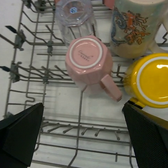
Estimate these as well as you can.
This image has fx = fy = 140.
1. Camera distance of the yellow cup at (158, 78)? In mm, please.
Roughly 199 millimetres.
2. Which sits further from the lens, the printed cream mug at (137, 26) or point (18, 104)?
It's point (18, 104).
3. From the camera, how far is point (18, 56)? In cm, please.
39.0 centimetres or so.
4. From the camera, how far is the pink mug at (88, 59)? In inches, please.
Looks like 7.6 inches.
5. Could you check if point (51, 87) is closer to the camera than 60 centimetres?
Yes.
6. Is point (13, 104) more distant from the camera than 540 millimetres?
No.
